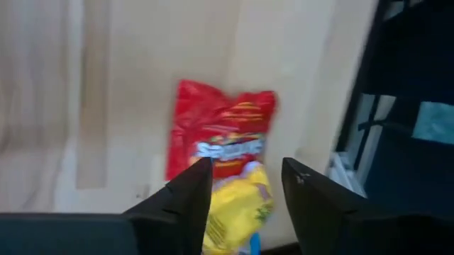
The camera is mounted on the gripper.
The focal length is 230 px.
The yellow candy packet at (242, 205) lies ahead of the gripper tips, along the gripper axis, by 5 centimeters.
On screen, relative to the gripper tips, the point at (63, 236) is lower.
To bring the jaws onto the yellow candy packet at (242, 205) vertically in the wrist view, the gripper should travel 6 centimeters down.
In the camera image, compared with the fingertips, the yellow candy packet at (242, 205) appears lower.
